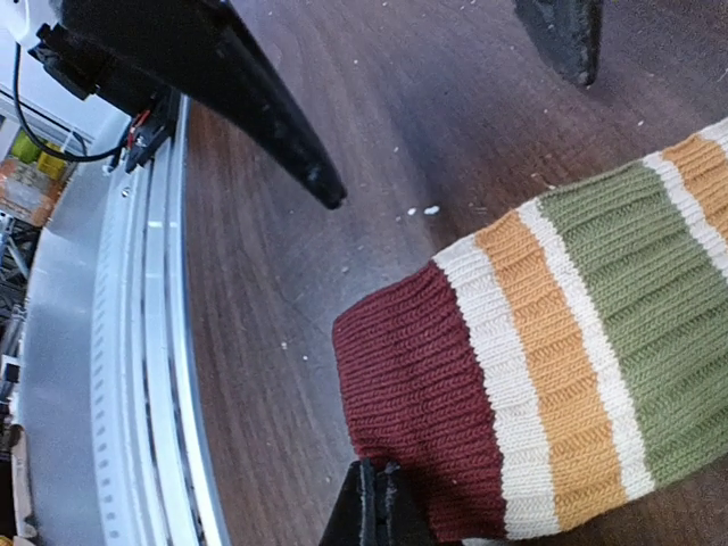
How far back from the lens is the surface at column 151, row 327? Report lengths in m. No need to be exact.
0.19
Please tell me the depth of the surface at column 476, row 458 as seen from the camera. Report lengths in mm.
84
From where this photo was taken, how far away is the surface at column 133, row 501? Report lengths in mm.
155
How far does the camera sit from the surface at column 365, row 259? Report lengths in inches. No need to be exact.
5
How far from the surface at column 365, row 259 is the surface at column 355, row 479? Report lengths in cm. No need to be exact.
7
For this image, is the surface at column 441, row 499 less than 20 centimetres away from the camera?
yes
